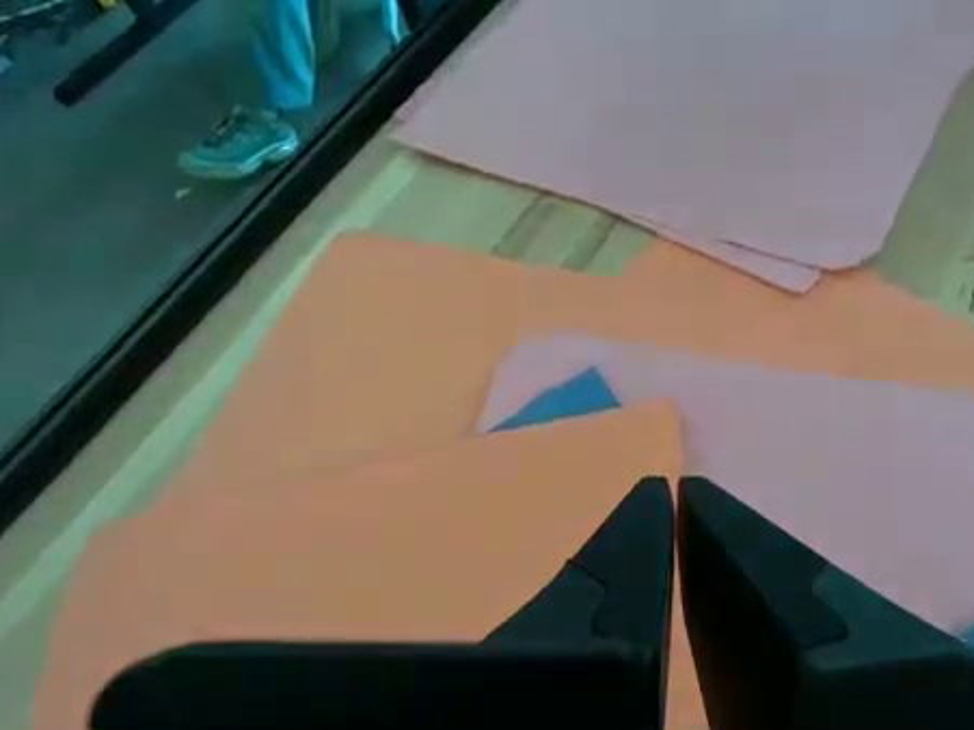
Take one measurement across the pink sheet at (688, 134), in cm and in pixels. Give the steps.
True span: about 32.6 cm
Endpoints: (396, 134), (931, 134)
Span in the image = 931 - 396 = 535 px
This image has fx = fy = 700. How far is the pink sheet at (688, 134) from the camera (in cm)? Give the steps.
Depth = focal length * true span / span in the image = 700 * 32.6 / 535 = 42.7 cm
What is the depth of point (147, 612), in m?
0.323
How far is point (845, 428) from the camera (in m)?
0.297
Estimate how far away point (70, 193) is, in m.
1.903
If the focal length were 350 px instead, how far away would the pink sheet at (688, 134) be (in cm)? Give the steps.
Depth = focal length * true span / span in the image = 350 * 32.6 / 535 = 21.3 cm
